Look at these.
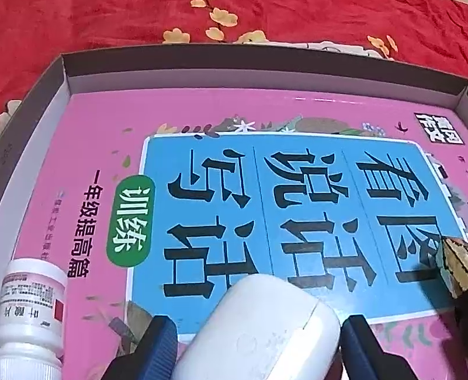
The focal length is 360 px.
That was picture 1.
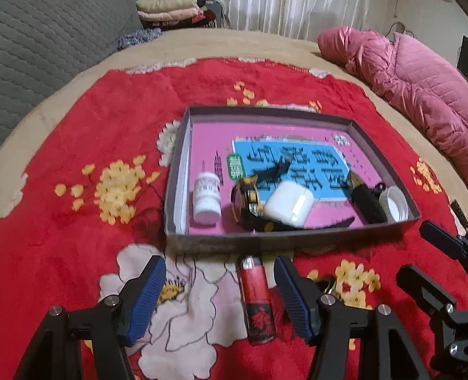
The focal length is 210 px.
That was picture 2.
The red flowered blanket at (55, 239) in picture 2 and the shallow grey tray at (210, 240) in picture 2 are 17.6 cm apart.
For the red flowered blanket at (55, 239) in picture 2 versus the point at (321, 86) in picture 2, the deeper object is the point at (321, 86) in picture 2.
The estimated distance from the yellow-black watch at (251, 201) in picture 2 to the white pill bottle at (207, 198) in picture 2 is 4.2 cm.
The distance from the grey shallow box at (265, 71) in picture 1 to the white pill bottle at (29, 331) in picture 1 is 20.0 cm.
